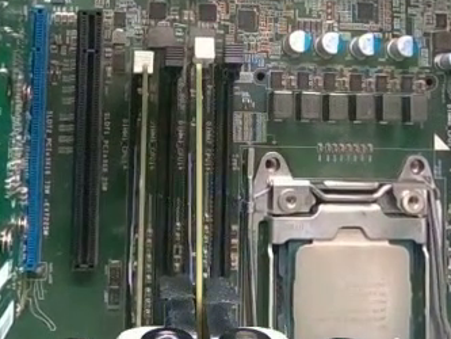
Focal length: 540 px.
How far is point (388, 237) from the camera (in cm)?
19.3
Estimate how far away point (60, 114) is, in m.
0.193
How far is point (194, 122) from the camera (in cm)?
18.9
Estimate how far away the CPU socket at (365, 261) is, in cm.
20.2
